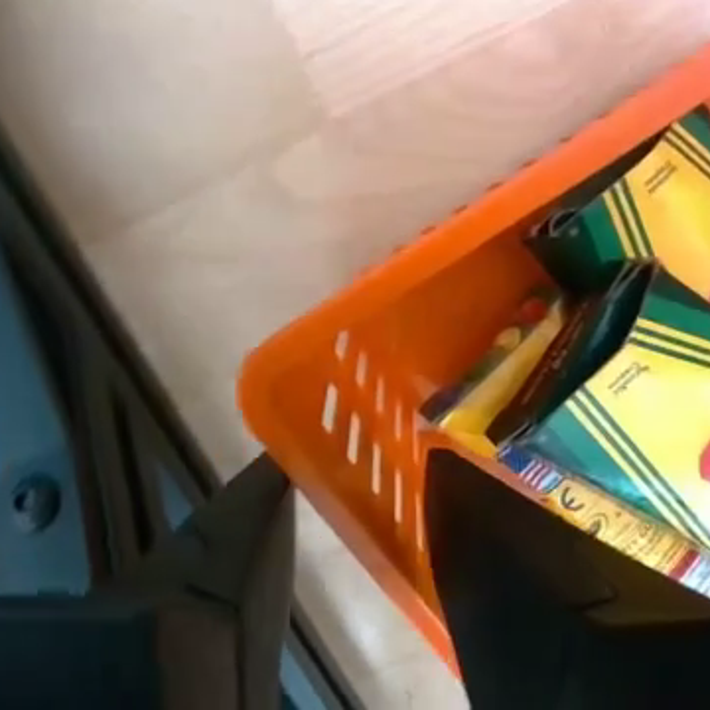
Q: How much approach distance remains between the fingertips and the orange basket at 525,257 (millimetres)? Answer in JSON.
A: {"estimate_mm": 50}
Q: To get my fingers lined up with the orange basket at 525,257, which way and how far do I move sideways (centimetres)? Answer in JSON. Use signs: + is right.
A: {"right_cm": 4}
